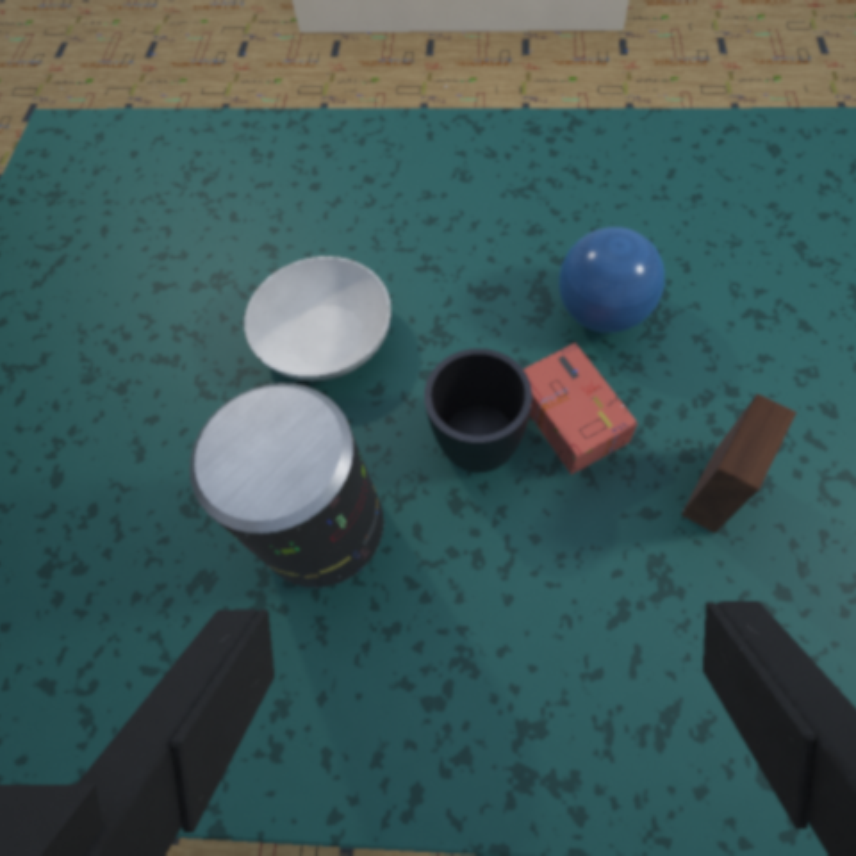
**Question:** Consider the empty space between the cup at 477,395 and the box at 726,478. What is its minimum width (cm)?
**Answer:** 10.0

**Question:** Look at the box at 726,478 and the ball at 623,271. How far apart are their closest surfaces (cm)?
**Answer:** 8.8

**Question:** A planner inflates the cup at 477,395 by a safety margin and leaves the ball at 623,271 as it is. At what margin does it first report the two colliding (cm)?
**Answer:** 6.6

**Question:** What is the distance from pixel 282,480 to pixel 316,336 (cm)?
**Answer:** 18.7

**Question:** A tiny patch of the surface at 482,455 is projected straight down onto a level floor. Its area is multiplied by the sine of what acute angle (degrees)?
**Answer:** 4

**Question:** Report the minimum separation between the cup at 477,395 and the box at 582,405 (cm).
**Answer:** 0.7

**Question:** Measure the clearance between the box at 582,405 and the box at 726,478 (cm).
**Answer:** 4.7

